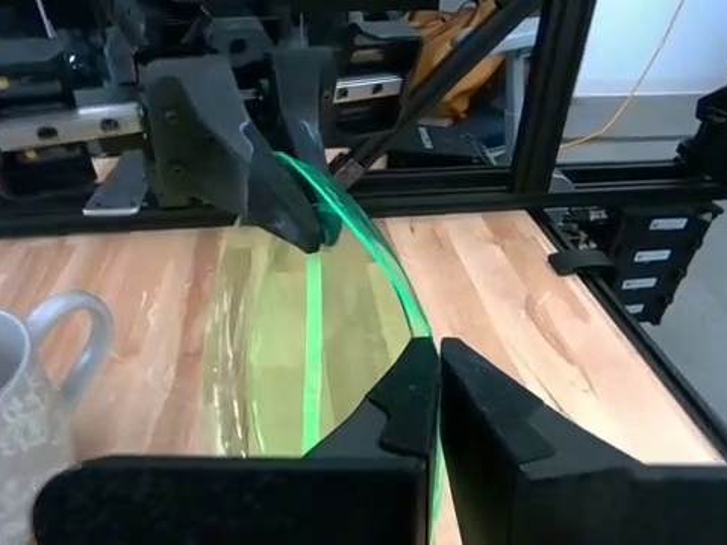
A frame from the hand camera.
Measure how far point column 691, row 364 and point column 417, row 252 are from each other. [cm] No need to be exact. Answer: 121 cm
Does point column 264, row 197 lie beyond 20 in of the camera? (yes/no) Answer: No
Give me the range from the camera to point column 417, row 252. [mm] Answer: 472 mm
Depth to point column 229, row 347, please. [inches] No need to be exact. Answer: 14 in
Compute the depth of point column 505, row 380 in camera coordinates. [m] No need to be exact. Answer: 0.08 m
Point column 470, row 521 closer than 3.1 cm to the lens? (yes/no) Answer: No
